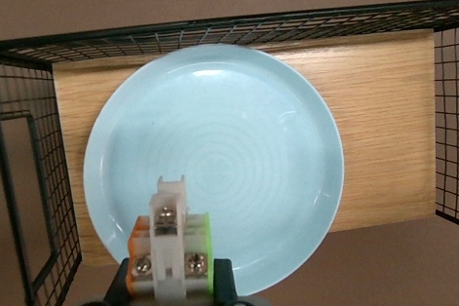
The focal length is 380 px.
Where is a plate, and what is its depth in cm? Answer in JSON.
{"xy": [222, 116], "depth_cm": 27.8}
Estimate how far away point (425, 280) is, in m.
0.505
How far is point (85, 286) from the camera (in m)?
0.450
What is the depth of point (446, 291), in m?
0.511
